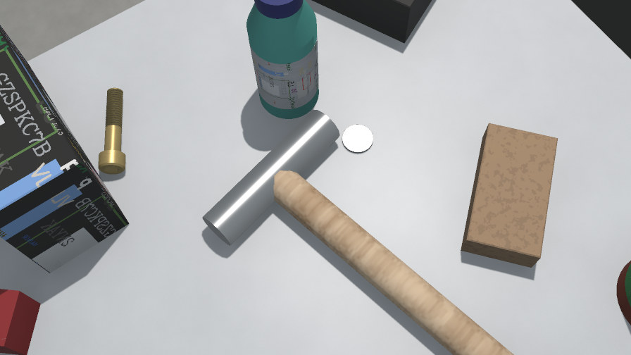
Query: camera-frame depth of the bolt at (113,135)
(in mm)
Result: 495
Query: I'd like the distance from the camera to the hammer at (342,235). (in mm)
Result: 451
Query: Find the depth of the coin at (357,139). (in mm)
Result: 505
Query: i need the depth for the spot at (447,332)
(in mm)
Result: 426
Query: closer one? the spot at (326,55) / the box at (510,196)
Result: box at (510,196)
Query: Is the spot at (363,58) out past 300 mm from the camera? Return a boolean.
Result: True
